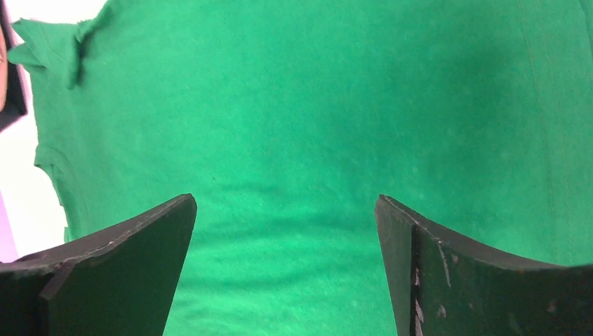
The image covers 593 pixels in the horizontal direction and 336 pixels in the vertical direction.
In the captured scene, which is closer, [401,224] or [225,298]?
[401,224]

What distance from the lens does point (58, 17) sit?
371 mm

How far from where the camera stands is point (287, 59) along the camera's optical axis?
0.701 ft

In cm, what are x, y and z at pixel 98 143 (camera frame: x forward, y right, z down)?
(36.6, -23.9, -2.8)

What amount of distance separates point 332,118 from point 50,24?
412 mm

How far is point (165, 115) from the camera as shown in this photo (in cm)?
29.3

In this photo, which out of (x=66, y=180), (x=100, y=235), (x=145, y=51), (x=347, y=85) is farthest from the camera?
(x=66, y=180)

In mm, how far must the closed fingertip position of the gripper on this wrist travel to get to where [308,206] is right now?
78

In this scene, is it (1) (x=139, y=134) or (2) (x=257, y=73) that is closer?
(2) (x=257, y=73)

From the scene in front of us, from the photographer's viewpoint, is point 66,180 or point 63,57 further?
point 66,180

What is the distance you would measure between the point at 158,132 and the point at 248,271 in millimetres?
164

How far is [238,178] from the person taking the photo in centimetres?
25.6

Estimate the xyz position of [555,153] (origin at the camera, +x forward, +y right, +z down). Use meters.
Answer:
(0.146, 0.129, -0.006)

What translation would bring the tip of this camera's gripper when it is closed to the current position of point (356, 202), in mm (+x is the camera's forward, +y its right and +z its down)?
(55, 49, 7)

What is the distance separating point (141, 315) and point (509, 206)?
0.588ft

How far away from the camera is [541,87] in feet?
0.475

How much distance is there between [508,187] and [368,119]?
0.085 m

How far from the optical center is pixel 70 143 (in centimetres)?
40.5

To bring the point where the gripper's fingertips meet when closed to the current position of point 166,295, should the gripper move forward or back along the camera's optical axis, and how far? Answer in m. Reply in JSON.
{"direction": "back", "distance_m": 0.031}

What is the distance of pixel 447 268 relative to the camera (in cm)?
7.5

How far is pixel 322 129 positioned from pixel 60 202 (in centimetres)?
45.2

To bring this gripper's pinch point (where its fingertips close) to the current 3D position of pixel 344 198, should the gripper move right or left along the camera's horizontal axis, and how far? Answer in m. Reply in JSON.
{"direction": "right", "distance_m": 0.041}

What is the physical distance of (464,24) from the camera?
156 mm

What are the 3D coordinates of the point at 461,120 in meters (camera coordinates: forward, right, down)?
(0.164, 0.093, -0.025)

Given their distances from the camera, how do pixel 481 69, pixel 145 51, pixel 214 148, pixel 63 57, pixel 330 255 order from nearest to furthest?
pixel 481 69 < pixel 330 255 < pixel 214 148 < pixel 145 51 < pixel 63 57

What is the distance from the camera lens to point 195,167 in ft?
0.924

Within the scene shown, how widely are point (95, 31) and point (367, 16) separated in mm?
313
